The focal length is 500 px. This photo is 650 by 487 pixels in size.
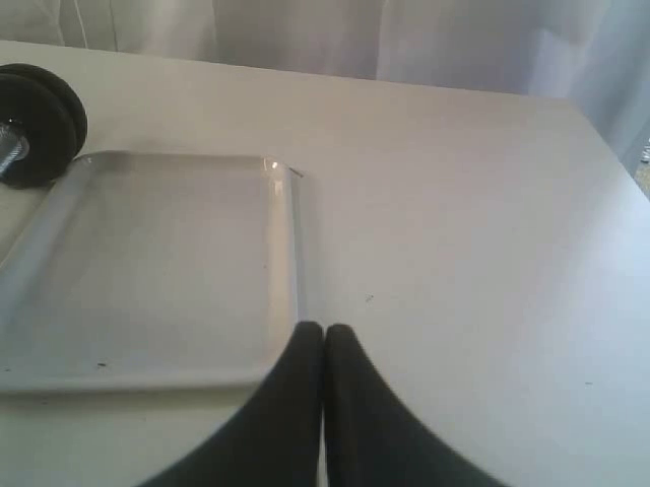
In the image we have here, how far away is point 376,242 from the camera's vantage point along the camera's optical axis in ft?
1.355

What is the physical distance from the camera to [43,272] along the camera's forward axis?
370mm

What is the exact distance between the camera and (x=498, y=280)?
38.2 cm

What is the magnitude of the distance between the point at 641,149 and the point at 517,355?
1.691ft

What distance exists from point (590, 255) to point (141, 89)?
0.545 metres

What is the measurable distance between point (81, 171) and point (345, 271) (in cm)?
27.6

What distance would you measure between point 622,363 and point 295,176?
0.309m

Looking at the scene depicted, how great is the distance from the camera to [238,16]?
0.697 meters

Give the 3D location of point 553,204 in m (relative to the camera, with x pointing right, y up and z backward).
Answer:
(0.213, 0.016, -0.469)

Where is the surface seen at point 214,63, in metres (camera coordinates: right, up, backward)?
(-0.159, 0.230, -0.732)

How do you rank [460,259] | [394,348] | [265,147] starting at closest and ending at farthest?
[394,348] → [460,259] → [265,147]

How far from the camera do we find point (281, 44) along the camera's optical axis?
0.714 meters

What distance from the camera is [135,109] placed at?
602mm

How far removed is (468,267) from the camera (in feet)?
1.289

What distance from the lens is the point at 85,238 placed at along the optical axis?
402 millimetres

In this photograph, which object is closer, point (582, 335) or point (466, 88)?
point (582, 335)

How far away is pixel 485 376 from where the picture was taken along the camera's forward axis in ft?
1.020

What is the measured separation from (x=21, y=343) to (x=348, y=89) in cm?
49.4

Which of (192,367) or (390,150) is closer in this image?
(192,367)

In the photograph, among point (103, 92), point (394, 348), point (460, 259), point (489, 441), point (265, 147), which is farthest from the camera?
point (103, 92)

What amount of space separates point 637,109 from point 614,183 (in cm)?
24.9

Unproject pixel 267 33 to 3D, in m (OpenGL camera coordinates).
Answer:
(-0.079, 0.264, -0.707)
